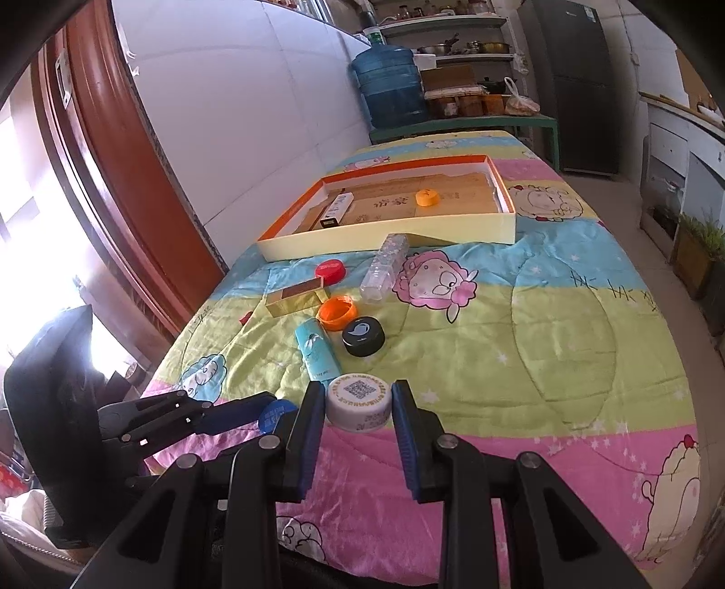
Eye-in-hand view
[request] For the QR code and the orange cap seen at x=335, y=311 to be equally far from the camera by moving only the QR code, should the QR code go toward the camera or away from the camera?
[reply] away from the camera
[request] For an observer way out past the black round lid and the QR code, facing the camera, which would be the foreground object, the black round lid or the QR code?
[reply] the black round lid
